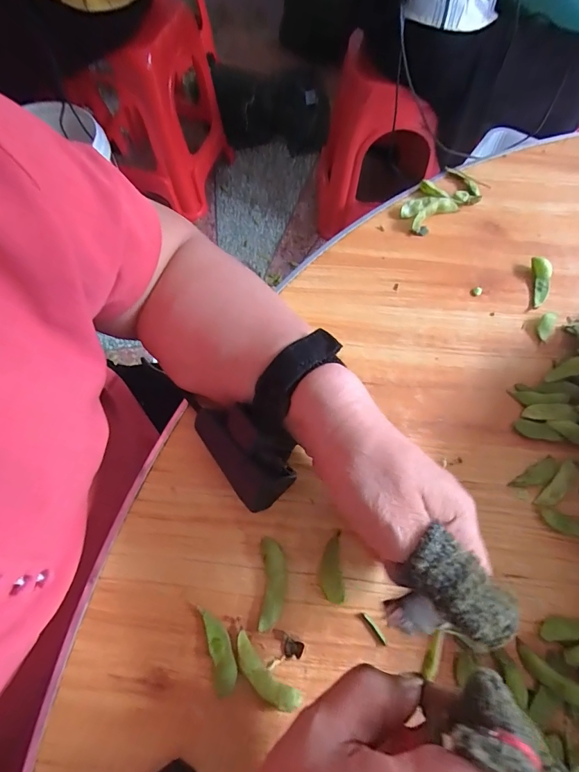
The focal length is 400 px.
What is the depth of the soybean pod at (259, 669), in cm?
22.6
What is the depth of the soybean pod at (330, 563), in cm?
25.1
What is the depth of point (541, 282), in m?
0.33
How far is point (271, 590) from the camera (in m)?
0.24
